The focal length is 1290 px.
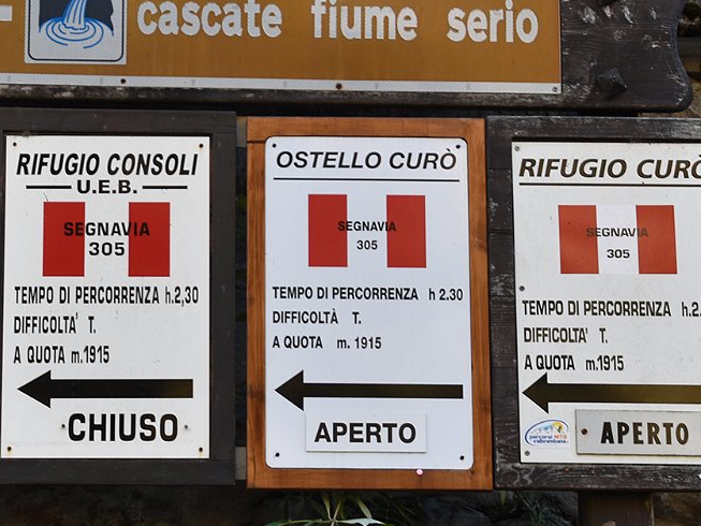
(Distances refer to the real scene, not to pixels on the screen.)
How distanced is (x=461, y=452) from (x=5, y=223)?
42.9 inches

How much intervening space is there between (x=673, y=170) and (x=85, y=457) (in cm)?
143

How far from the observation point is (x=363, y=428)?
2817 mm

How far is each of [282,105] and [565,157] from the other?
0.64m

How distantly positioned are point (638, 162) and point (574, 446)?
638 mm

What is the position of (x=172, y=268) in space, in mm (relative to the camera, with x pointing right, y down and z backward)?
(-386, 13, -2788)

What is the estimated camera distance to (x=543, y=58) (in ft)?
9.74

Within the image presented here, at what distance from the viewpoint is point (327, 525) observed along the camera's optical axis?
3.06 meters

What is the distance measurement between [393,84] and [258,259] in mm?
502

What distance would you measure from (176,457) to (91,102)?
799 millimetres

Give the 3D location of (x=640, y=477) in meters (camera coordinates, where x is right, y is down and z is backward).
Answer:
(0.61, 0.45, -2.88)

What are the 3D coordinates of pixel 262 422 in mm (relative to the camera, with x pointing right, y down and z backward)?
(-190, 339, -2792)

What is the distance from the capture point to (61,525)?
301cm

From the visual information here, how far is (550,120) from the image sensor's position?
9.59 feet

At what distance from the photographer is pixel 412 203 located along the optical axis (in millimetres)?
2871

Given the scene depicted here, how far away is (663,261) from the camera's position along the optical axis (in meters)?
2.93

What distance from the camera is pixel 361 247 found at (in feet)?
9.37

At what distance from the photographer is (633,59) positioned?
299cm
